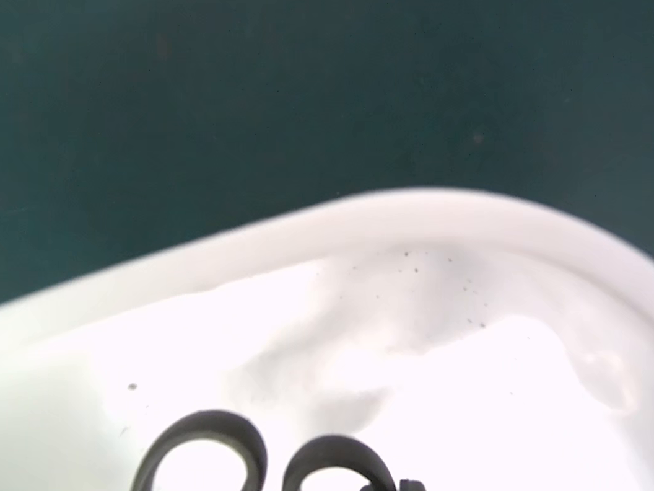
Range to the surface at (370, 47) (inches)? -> 4 in.
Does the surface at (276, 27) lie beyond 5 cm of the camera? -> Yep.
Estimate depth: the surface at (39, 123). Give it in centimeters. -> 13 cm.
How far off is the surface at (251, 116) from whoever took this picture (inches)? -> 5 in.
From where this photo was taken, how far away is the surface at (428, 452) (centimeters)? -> 12 cm.
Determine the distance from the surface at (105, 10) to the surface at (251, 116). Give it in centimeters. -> 5 cm.
